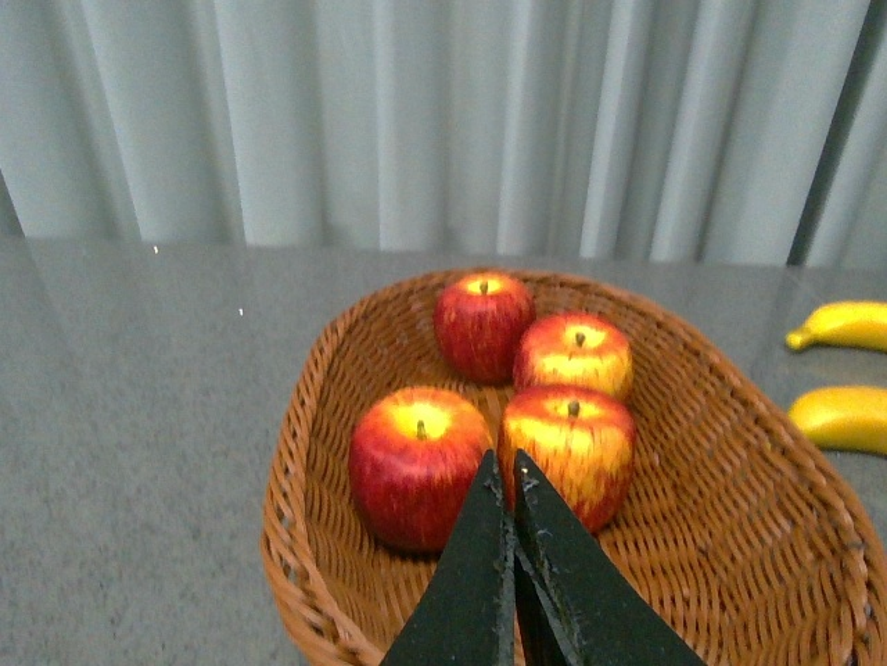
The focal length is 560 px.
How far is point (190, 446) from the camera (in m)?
0.35
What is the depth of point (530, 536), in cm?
7.5
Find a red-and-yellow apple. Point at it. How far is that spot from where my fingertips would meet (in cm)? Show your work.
Where the fingertips would meet: pixel (492, 458), depth: about 10.2 cm
Red-and-yellow apple: pixel (577, 430), depth: about 24.8 cm
Ahead = object depth - fingertip depth = 24.8 - 10.2 = 14.6 cm
Right of the fingertips: about 5.1 cm
Down from the fingertips: about 1.9 cm
Straight-line distance = sqrt(ahead^2 + right^2 + down^2) = sqrt(14.6^2 + 5.1^2 + 1.9^2) = 15.6 cm
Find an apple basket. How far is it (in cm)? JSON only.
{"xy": [740, 534], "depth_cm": 25.1}
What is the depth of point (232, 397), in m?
0.39
